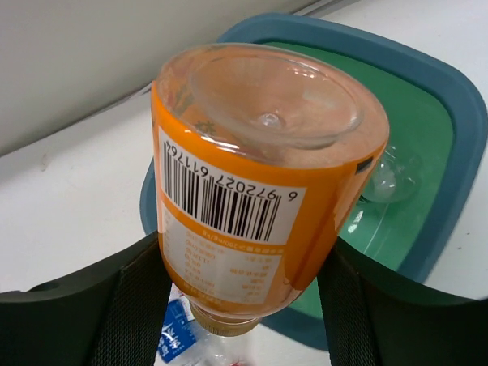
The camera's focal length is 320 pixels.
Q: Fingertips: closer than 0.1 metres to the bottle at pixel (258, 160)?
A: Yes.
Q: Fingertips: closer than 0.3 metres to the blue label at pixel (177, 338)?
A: No.
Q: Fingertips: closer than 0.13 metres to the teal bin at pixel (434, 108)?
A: No.
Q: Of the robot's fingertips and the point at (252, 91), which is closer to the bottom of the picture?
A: The robot's fingertips.
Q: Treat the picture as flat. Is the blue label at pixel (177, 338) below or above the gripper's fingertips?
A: Below.
